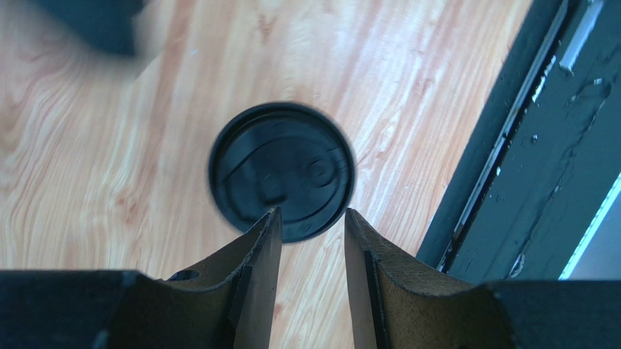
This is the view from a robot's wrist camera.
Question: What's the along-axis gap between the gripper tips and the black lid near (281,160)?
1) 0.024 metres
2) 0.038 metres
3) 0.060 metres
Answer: 2)

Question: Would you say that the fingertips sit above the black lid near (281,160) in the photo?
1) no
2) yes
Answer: 1)

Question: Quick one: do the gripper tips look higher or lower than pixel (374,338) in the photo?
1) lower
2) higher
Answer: 2)

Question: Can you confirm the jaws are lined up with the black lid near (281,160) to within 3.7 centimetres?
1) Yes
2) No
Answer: 1)

